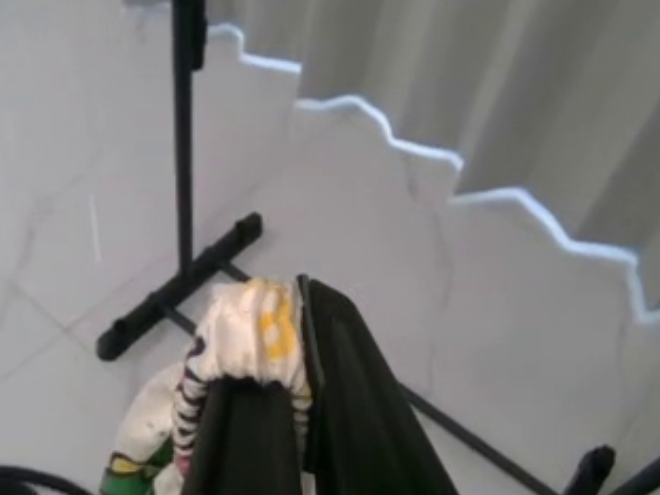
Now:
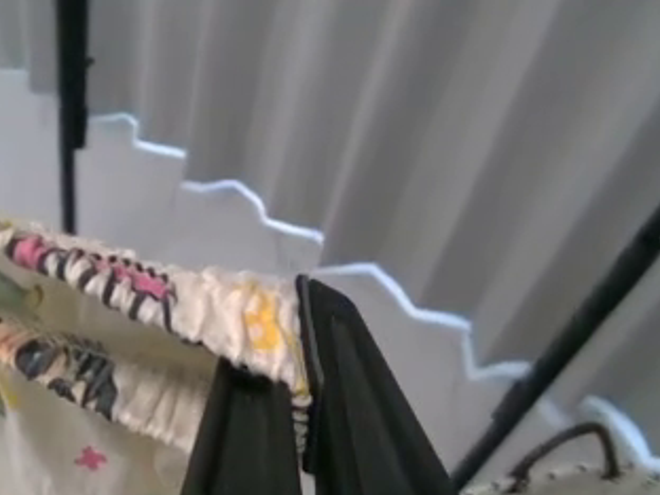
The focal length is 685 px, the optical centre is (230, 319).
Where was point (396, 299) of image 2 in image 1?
[547, 228]
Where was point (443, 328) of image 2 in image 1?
[605, 263]
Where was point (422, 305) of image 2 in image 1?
[578, 237]
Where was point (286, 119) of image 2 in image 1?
[422, 21]
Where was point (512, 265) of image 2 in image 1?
out of view
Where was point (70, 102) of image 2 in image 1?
[188, 14]
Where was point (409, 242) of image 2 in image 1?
[569, 163]
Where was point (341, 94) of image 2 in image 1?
out of view
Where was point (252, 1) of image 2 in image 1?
out of view
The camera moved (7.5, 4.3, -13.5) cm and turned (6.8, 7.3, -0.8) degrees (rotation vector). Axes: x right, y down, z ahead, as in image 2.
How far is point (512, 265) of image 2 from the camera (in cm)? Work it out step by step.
Same point in image 1: out of view, so can't triangulate
Estimated depth ≈ 134.8 cm
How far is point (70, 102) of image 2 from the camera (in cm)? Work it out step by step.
Same point in image 1: (188, 14)
Lens distortion: small
With the camera's turn undone = (188, 14) rotated by (-6.8, -7.3, 0.8) degrees = (107, 102)
Parallax in x = 107 - 70 = 37 px
Pixels from centre = 107 - 230 = -123 px
Depth = (focal length × move right - pixels from centre × move ahead) / parallax = (685 × 7.5 - (-123) × (-13.5)) / 37 = (5137.5 - 1660.5) / 37 = 3477 / 37 = 94.0 cm
